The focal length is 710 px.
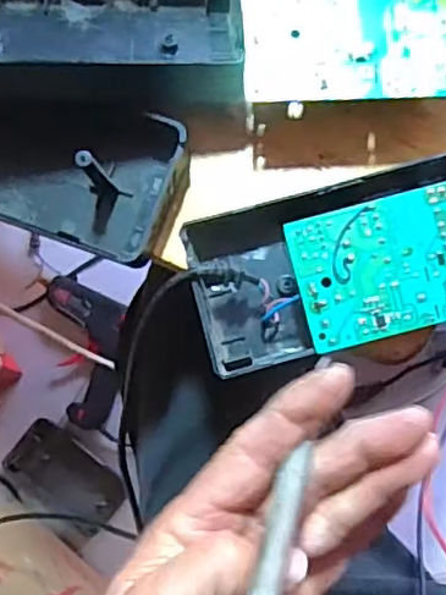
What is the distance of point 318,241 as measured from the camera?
35.2 cm

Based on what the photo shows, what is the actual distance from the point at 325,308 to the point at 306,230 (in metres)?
0.040

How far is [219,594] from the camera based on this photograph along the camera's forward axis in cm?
23.5

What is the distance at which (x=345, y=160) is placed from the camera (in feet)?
1.307

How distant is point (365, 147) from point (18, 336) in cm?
65.6

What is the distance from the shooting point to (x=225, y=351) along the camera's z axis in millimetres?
383

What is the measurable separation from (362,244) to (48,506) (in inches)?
28.01

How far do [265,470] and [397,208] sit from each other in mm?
156

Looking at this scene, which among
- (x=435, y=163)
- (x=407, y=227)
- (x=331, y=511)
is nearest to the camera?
(x=331, y=511)

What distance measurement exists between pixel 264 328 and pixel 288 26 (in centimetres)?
15.8

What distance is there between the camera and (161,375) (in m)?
0.505

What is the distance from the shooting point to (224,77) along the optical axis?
1.328 ft

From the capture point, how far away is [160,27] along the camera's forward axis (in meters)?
0.410

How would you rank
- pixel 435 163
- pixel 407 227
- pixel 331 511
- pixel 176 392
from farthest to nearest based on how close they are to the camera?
1. pixel 176 392
2. pixel 435 163
3. pixel 407 227
4. pixel 331 511

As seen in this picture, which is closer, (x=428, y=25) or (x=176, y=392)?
(x=428, y=25)

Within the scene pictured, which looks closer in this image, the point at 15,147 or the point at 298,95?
the point at 298,95

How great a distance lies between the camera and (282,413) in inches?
10.45

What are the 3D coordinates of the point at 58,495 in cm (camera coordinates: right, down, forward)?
(-21.2, 25.6, 93.0)

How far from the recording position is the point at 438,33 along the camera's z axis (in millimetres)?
368

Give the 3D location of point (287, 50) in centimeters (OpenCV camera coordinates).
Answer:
(3.4, -12.8, 37.3)

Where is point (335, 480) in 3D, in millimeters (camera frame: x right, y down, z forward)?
(44, 72, 274)

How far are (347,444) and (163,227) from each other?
0.589 ft
